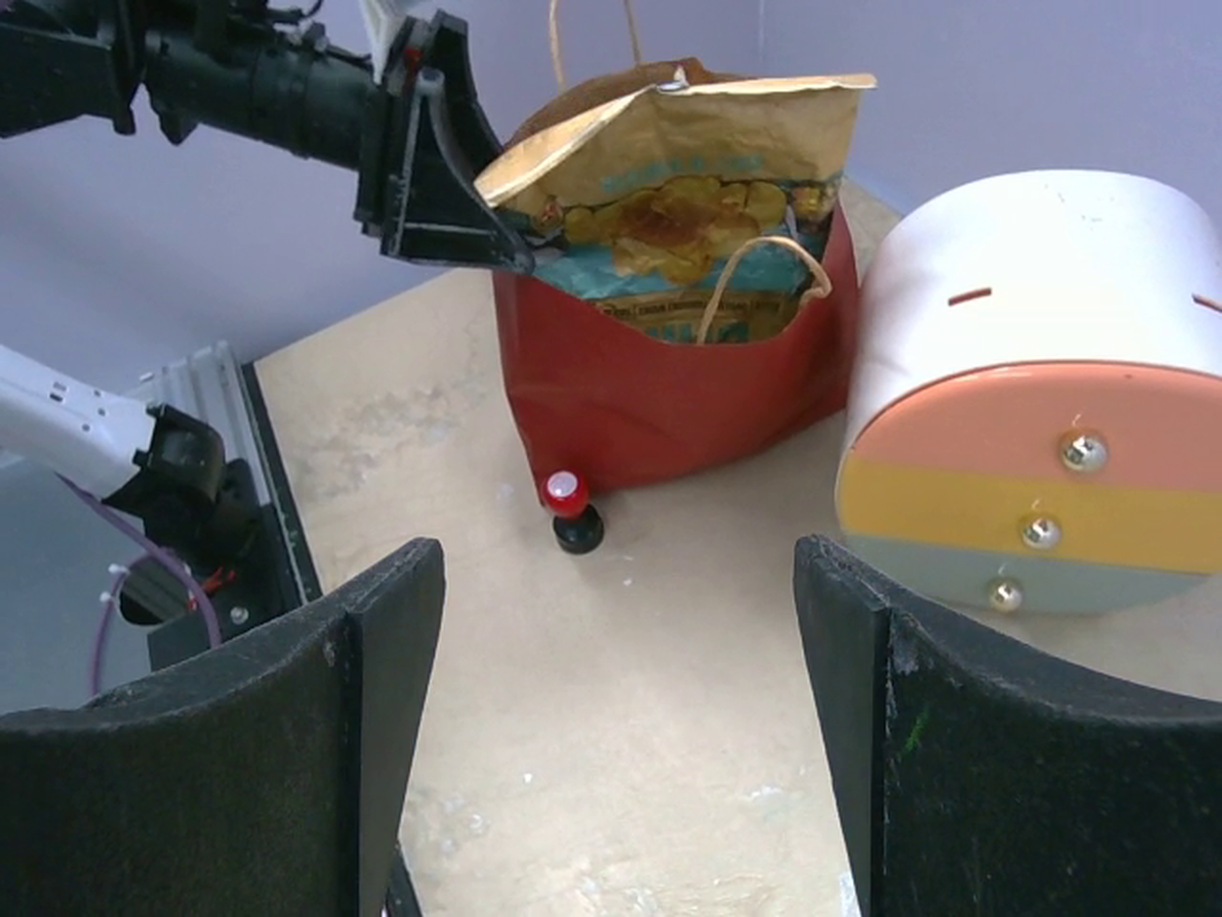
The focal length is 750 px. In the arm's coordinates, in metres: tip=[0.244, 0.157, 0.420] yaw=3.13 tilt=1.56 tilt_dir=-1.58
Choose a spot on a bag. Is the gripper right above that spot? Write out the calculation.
Bag: pixel (638, 386)
Where the gripper would land: (729, 893)
Gap right in the picture ≈ -0.025 m
Gap up in the picture ≈ 0.265 m
Picture right, in the arm's axes = (cos(yaw), sin(yaw)) = (cos(3.13), sin(3.13)) = (-1.000, 0.012)
Picture up, in the arm's axes = (-sin(yaw), cos(yaw)) = (-0.012, -1.000)
Move = gap right × picture right + gap up × picture up = -0.025 × (-1.000, 0.012) + 0.265 × (-0.012, -1.000) = (0.022, -0.265) m
New position = tip + move = (0.244, 0.157) + (0.022, -0.265) = (0.266, -0.108) m
Distance to move = √(0.022² + (-0.265)²) = 0.266 m
Lined up (within 0.02 m)? 0.266 ≥ 0.02, so no
